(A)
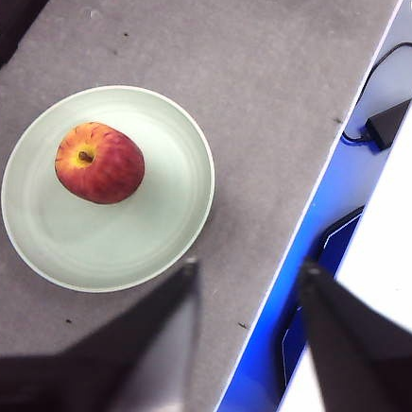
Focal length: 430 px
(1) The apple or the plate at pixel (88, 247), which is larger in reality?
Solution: The plate.
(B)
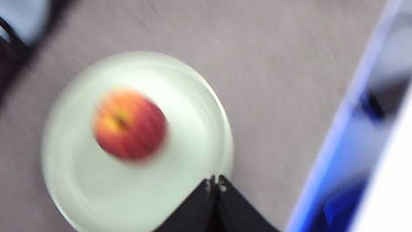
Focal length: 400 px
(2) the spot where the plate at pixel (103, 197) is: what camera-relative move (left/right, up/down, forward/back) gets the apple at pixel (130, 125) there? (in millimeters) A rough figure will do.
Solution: 37 millimeters left, 78 millimeters down and 41 millimeters forward.
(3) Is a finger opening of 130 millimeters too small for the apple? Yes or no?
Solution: No.
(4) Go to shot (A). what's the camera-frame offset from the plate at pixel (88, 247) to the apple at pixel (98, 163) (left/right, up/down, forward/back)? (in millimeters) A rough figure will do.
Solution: 25 millimeters right, 76 millimeters up and 44 millimeters back.
